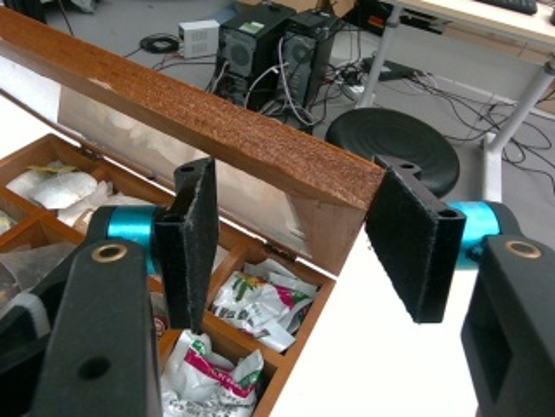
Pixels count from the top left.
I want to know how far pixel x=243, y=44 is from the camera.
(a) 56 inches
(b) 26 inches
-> a
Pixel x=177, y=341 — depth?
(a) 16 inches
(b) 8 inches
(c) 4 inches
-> b
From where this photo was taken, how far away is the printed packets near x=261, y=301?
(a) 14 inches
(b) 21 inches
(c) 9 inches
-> c
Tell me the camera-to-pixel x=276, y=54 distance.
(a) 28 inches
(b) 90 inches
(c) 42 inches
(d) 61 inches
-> d
